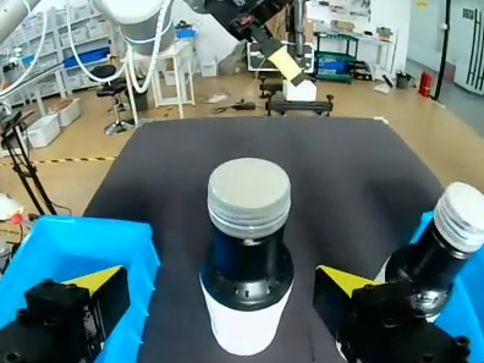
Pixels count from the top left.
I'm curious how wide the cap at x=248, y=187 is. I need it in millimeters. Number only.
37
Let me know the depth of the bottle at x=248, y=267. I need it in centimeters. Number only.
12.9
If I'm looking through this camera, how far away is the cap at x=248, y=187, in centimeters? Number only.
11.6
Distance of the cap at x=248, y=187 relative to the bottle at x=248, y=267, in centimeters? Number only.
4.3
